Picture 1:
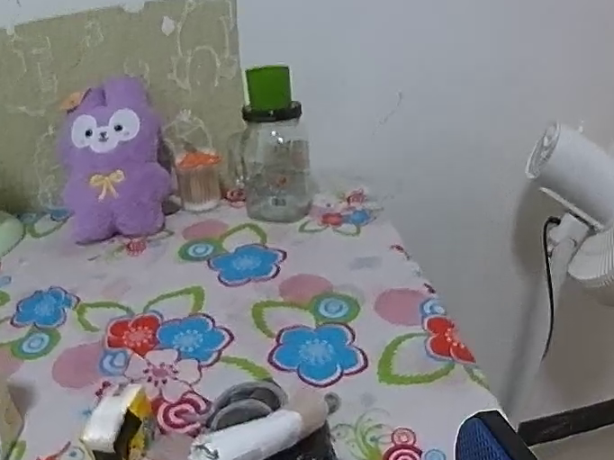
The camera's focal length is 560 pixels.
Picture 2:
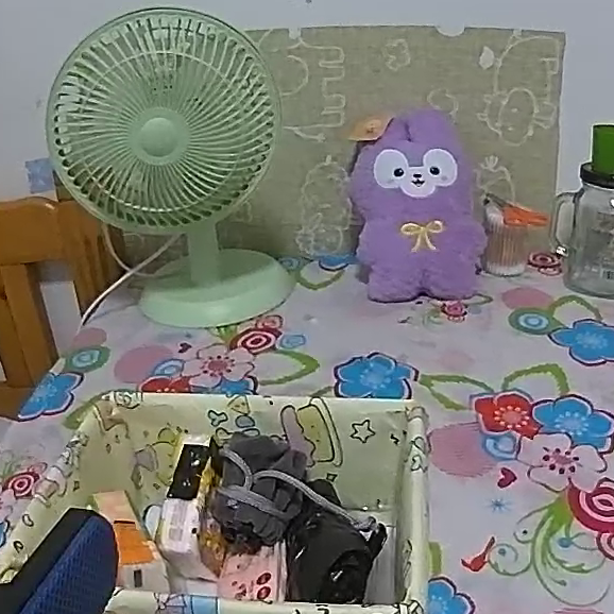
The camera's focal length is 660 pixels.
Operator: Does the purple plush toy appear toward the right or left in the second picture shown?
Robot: right
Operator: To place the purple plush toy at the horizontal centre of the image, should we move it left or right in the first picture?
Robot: right
